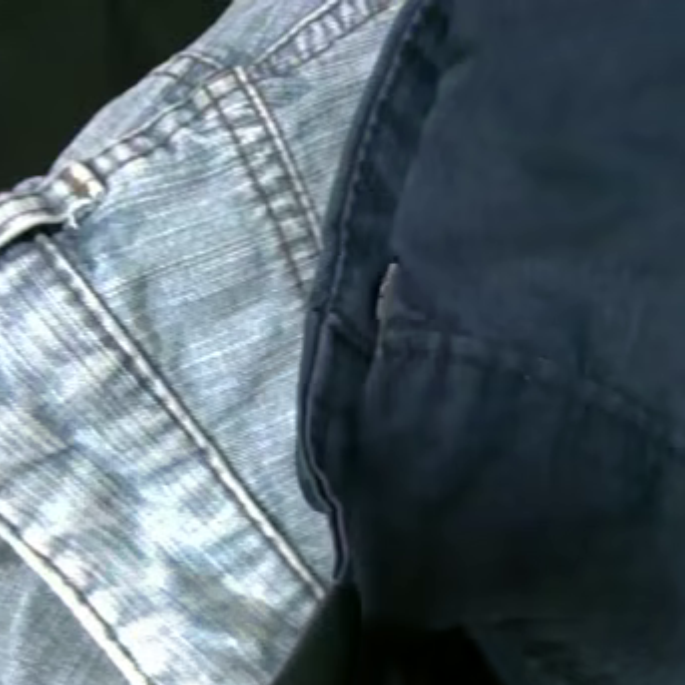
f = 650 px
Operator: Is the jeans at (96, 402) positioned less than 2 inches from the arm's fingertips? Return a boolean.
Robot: False
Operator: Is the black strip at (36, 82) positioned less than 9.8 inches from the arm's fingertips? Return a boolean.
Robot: True
